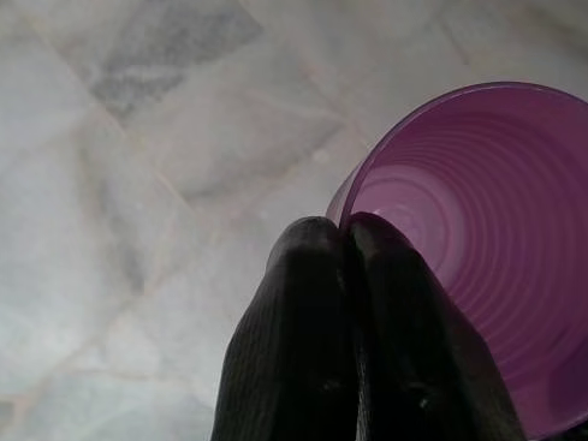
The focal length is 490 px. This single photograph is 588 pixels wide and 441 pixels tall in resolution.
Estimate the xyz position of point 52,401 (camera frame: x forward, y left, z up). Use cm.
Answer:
(69.4, 33.6, -25.2)

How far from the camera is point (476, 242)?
15.7cm

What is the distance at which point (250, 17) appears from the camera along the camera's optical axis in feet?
2.323

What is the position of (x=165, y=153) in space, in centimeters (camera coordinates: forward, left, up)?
(70.4, 18.5, 9.7)

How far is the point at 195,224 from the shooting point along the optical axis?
2.277 feet

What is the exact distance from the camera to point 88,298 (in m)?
0.700

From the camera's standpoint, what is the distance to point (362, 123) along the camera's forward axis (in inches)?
27.01

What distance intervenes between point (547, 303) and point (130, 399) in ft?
2.171

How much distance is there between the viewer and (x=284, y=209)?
685 millimetres

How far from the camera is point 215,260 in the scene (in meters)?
0.688

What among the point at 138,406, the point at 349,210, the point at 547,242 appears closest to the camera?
the point at 349,210

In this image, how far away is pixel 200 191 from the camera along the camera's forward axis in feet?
2.285

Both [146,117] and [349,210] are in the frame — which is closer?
[349,210]

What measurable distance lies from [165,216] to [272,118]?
0.207 meters

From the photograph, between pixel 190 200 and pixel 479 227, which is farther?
pixel 190 200

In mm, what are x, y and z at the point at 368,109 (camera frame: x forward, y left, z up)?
(687, -106, 157)

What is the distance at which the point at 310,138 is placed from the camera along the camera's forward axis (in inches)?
27.10

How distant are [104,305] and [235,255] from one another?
0.199m

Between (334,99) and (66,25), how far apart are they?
1.399 ft

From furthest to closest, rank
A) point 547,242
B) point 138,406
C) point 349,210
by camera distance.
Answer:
point 138,406
point 547,242
point 349,210

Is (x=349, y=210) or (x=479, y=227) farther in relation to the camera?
(x=479, y=227)

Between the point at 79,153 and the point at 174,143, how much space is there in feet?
0.467

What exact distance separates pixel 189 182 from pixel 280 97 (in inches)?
6.98
